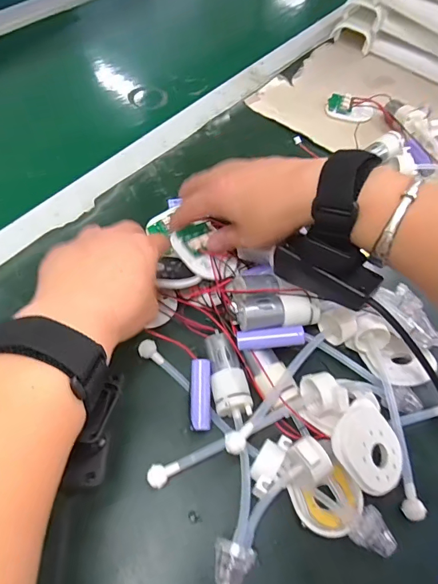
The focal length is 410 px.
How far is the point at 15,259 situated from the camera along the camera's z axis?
36.1cm

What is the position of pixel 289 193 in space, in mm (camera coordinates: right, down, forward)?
(45, -63, 264)

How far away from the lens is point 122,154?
0.450 meters

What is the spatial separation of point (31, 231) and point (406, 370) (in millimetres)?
343

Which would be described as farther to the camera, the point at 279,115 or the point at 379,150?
the point at 279,115

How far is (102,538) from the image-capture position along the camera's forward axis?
0.260 meters

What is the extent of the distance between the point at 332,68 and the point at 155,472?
56.2cm

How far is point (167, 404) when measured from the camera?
31.1cm

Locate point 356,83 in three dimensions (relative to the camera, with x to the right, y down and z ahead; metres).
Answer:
(0.188, -0.284, 0.563)

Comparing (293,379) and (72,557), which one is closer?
(72,557)

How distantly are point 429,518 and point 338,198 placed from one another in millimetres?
218

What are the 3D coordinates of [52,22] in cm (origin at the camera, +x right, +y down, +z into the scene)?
(-25.6, -41.3, 63.3)

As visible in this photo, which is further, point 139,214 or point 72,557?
point 139,214

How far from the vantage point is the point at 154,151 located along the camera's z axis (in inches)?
17.96

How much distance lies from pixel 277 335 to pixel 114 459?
14.5 cm

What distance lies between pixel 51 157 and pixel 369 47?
0.469 meters

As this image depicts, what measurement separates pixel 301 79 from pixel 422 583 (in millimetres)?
548

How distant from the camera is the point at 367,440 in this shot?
0.272 metres

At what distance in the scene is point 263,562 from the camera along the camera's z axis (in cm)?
26.2

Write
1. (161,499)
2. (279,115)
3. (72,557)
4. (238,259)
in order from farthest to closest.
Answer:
(279,115) > (238,259) > (161,499) > (72,557)

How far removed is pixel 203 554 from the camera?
0.263 metres

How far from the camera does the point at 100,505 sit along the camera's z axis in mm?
269

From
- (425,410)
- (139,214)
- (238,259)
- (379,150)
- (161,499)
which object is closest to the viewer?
(161,499)
